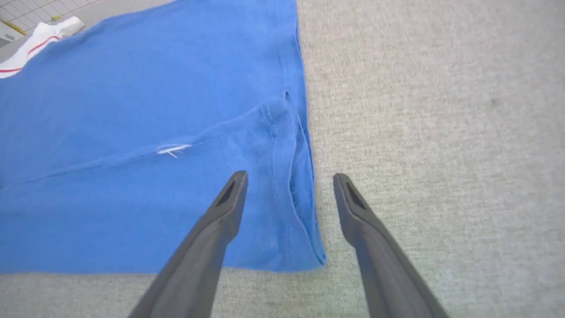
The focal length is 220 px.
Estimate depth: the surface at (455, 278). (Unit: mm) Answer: 103 millimetres
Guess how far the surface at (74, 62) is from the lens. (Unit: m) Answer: 0.23 metres
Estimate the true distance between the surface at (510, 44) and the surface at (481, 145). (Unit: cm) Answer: 8 centimetres
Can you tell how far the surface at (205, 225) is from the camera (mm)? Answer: 76 millimetres
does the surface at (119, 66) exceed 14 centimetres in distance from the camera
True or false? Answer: true
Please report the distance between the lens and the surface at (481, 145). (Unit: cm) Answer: 12 centimetres
